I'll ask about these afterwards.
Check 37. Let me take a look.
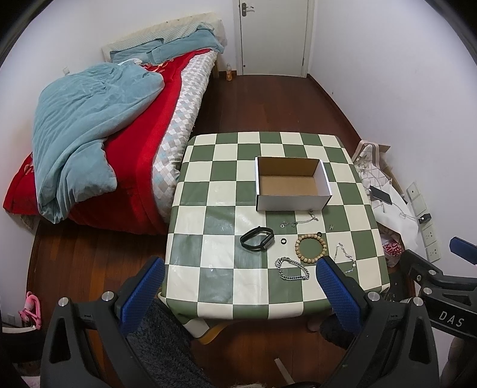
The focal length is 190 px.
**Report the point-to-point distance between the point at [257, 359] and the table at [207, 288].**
55.7 cm.

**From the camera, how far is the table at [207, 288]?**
36.1 cm.

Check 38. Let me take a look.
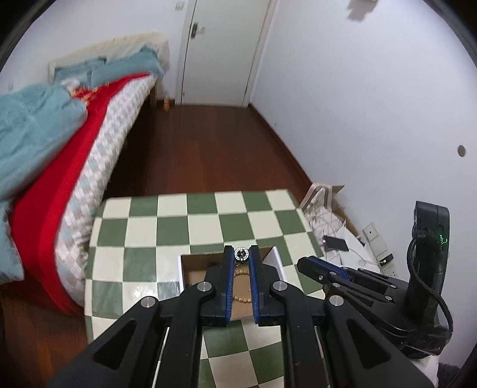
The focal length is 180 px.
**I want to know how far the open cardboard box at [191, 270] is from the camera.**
34.3 cm.

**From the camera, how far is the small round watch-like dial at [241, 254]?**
12.9 cm.

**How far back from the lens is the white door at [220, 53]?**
156.7 cm.

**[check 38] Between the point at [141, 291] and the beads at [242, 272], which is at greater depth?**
The beads at [242, 272].

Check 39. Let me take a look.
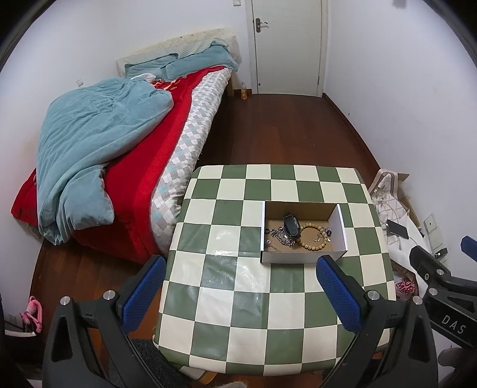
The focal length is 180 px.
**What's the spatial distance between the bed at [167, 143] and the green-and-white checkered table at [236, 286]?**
56.3 cm.

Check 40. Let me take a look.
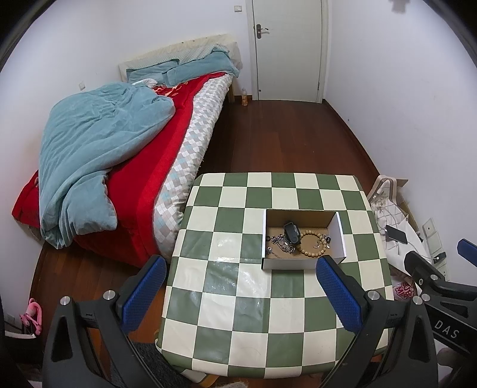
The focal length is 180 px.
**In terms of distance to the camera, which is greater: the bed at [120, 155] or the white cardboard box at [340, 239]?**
The bed.

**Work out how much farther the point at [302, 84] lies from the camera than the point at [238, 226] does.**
140.4 cm.

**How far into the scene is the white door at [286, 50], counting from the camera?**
154.8 cm.

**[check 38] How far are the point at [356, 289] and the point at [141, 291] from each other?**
35.1 cm.

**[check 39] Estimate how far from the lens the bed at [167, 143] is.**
64.1 cm.

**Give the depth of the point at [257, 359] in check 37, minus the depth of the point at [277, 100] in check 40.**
-157.4 cm.

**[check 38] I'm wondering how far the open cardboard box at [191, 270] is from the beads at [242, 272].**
10.6 cm.

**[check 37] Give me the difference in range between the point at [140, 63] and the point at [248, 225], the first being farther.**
96.4 cm.

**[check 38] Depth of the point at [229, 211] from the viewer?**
46.8 cm.

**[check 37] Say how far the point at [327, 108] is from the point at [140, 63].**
205.5 cm.

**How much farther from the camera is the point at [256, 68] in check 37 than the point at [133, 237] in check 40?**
149.6 cm.

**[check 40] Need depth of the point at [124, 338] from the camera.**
4.3 cm.

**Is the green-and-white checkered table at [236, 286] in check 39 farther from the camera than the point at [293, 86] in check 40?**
No.

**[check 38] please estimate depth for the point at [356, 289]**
11.8 cm.

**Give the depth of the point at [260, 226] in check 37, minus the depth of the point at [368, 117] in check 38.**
-28.5 cm.

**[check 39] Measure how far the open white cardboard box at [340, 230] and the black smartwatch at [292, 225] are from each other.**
11.2 cm.

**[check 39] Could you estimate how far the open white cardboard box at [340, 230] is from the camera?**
35.7 cm.

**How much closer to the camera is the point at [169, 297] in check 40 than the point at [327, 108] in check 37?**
124.3 cm.

